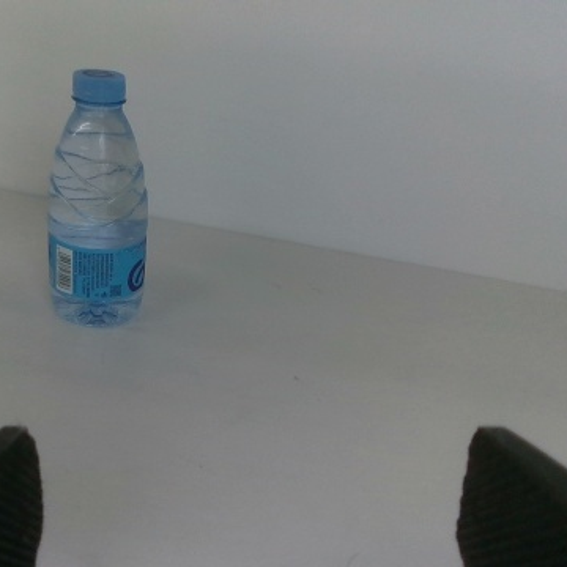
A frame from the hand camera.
To bring the tool in line with the bottle at (x=98, y=211), nudge it left.
Measured along the approach axis, the fingertips are short of the bottle at (x=98, y=211) by 13.0 inches.
